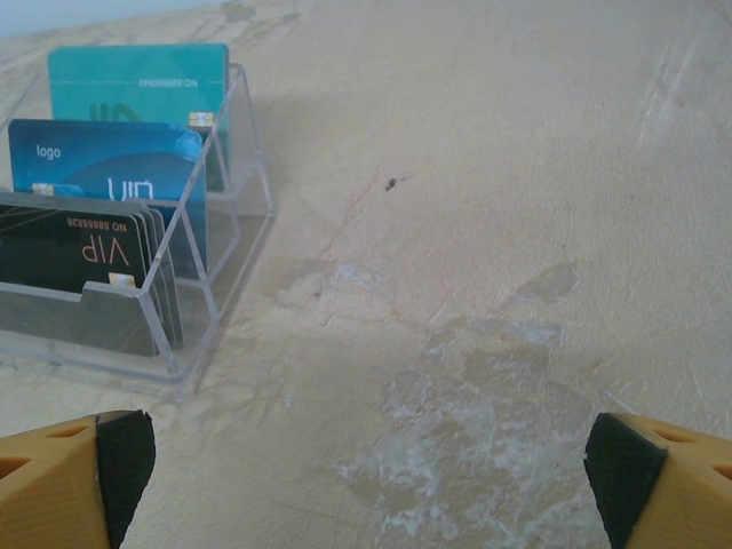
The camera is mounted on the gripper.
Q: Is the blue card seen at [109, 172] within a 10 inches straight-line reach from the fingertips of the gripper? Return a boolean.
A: true
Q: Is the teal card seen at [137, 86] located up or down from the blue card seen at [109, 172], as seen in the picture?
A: up
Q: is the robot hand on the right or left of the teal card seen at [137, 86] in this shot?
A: right
